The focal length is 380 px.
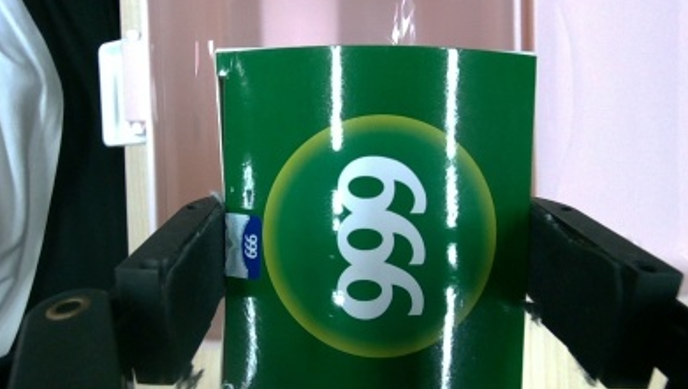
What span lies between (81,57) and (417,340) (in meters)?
0.36

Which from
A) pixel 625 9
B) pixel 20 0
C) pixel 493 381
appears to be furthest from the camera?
pixel 20 0

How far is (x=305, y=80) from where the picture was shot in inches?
2.89

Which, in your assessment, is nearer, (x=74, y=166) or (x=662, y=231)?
(x=662, y=231)

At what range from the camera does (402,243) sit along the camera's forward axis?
0.08 m

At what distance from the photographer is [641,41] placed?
22.4cm

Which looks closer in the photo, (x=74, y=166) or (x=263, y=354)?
(x=263, y=354)

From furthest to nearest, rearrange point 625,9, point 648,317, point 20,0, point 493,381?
point 20,0 > point 625,9 > point 493,381 > point 648,317

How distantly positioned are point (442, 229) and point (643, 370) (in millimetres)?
41

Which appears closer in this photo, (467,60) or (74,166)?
(467,60)

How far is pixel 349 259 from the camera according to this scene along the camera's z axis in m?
0.08

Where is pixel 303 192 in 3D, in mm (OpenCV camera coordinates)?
(-8, 0, 77)

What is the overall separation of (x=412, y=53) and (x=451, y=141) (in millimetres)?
19

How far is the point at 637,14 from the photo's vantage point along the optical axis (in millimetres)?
222

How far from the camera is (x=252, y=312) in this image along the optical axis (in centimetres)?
8.3

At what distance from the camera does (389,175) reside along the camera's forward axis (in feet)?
0.25

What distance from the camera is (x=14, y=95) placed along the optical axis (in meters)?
0.28

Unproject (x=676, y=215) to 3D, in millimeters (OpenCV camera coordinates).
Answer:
(204, 13, 237)

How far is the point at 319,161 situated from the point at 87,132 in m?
0.32

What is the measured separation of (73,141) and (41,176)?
0.04 metres

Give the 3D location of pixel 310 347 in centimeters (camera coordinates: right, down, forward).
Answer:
(-0.7, 3.2, 8.1)

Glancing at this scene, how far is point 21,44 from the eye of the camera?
0.924ft
